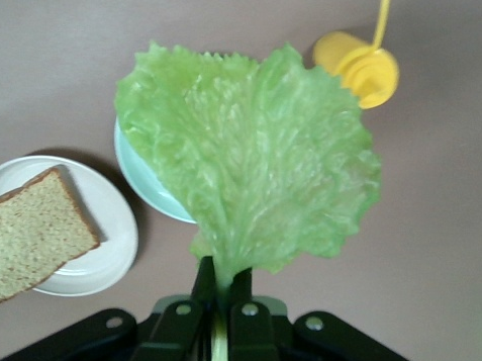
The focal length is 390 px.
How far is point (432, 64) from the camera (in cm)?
42.7
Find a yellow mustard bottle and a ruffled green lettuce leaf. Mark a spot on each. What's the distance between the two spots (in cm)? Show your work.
Yellow mustard bottle: pixel (363, 66), depth ≈ 28.1 cm
Ruffled green lettuce leaf: pixel (252, 158), depth ≈ 14.7 cm
Gap across the image ≈ 9.9 cm
Depth gap = 28.1 − 14.7 = 13.4 cm
Distance = √(gap across the image² + depth gap²) = √(9.9² + 13.4²) = 16.7 cm
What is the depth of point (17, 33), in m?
0.419
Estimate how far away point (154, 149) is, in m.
0.146
